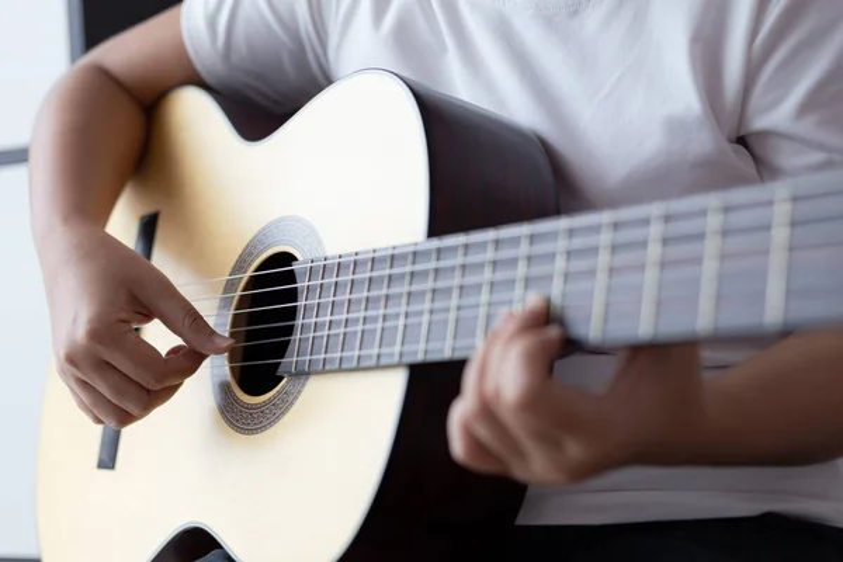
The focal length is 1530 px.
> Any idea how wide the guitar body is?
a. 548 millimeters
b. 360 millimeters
b.
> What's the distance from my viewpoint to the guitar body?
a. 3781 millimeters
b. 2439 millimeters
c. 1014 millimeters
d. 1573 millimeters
c.
